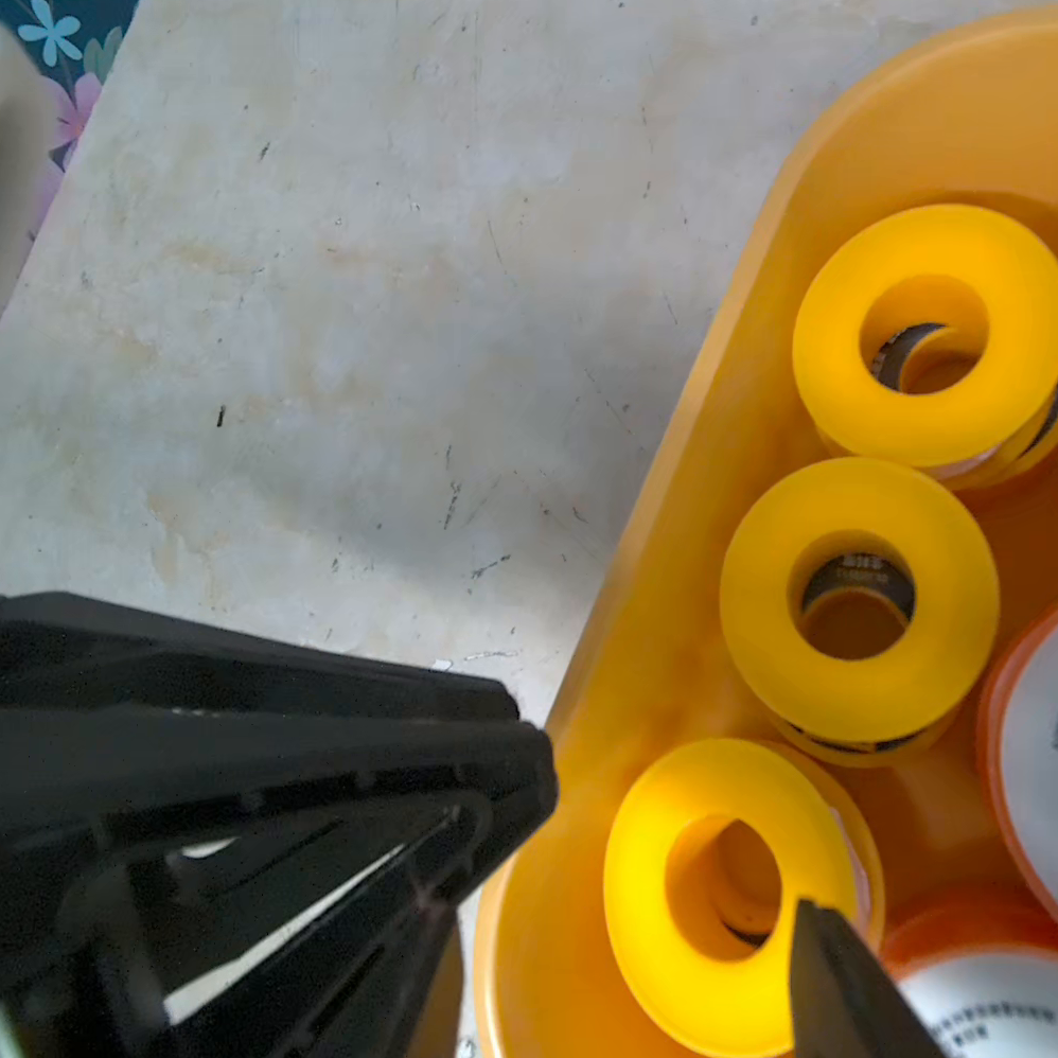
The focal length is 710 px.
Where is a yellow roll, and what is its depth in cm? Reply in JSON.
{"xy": [709, 985], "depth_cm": 14.0}
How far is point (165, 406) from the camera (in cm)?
33.1
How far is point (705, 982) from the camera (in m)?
0.14
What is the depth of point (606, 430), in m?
0.24
